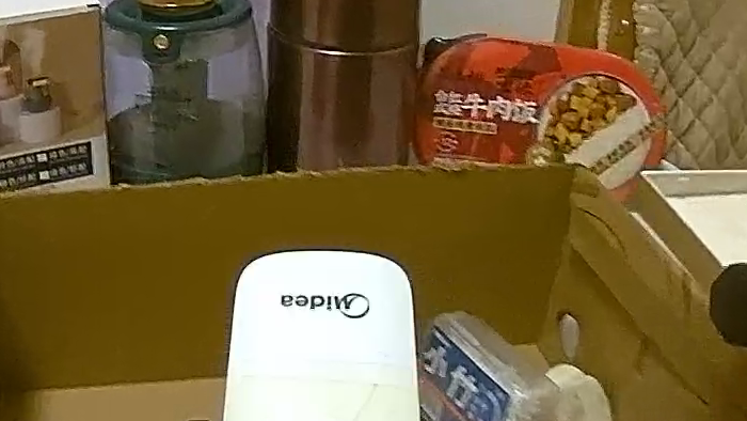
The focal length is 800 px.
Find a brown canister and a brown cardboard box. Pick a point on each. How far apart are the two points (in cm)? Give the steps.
Brown canister: pixel (346, 2), depth ≈ 52.0 cm
Brown cardboard box: pixel (79, 311), depth ≈ 40.4 cm
Gap in the image plane ≈ 24.4 cm
Depth gap = 52.0 - 40.4 = 11.6 cm
Straight-line distance = √(gap in the image plane² + depth gap²) = √(24.4² + 11.6²) = 27.0 cm
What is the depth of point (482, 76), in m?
0.60
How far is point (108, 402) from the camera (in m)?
0.43
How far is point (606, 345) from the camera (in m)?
0.40
